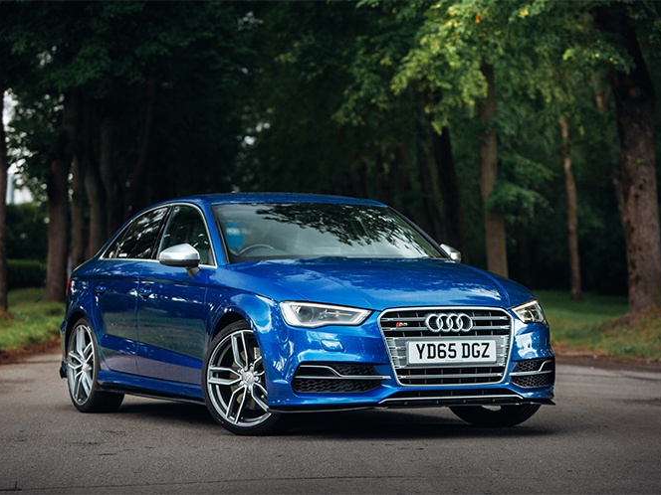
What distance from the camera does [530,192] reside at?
2914 cm

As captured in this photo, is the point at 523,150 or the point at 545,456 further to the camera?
the point at 523,150

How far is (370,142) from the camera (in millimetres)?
37497

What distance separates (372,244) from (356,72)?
20.4 meters

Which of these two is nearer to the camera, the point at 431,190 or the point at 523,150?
the point at 431,190

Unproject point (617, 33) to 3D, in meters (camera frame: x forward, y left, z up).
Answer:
(22.41, -5.01, 3.74)

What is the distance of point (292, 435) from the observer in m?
8.52

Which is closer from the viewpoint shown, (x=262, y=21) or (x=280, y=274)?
(x=280, y=274)

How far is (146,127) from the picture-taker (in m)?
36.5

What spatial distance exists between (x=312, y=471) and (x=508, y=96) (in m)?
26.1

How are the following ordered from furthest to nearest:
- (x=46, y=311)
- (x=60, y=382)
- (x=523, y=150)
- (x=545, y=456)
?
(x=523, y=150), (x=46, y=311), (x=60, y=382), (x=545, y=456)

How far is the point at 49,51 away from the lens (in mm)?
28079

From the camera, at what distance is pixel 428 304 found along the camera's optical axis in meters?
8.12

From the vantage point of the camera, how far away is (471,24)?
21337mm

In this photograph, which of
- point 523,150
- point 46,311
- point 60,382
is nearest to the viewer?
point 60,382

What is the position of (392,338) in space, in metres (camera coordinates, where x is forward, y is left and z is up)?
(8.07, -0.39, -0.57)

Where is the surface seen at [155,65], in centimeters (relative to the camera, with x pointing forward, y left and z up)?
(3270, 445, 465)

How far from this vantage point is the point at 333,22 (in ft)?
107

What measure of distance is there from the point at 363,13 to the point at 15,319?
37.7 feet

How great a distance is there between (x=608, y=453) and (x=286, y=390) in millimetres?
2012

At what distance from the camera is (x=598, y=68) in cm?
2338

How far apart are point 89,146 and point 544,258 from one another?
120 ft

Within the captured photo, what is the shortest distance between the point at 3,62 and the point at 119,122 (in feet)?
46.4
